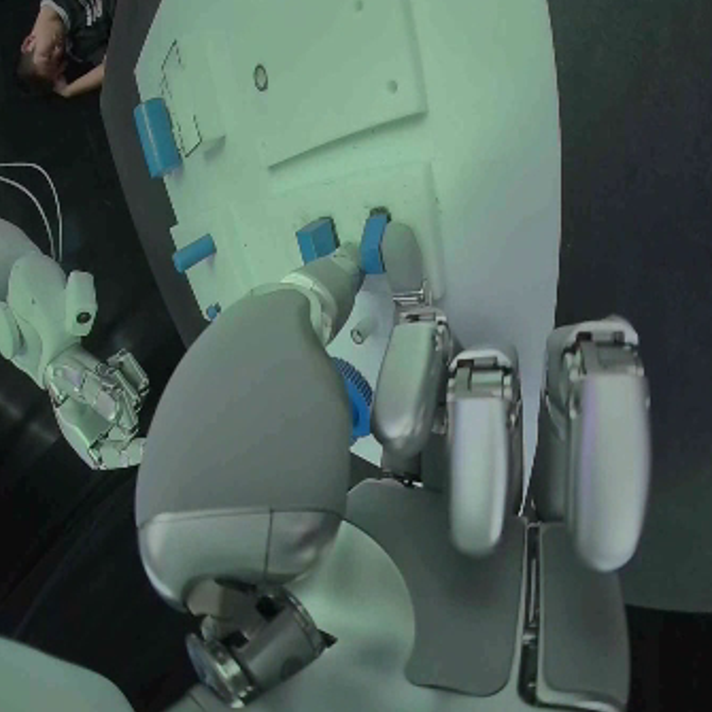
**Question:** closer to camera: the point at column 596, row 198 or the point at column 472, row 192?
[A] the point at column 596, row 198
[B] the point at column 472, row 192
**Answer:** A

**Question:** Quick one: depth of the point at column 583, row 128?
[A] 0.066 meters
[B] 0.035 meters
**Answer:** A

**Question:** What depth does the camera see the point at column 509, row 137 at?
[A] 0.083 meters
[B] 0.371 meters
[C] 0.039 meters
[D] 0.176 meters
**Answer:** A

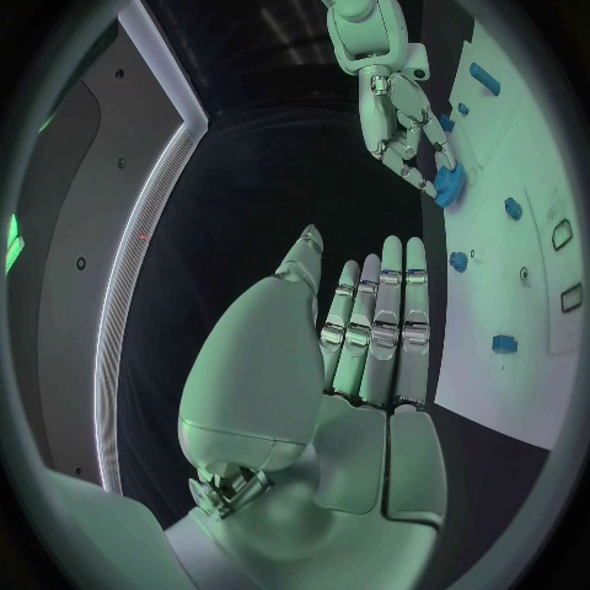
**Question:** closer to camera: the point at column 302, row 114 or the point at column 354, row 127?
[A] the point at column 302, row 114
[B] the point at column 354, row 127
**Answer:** B

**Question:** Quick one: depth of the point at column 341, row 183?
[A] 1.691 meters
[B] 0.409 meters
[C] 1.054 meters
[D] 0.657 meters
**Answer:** D

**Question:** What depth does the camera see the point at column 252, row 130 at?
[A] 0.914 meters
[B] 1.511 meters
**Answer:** A

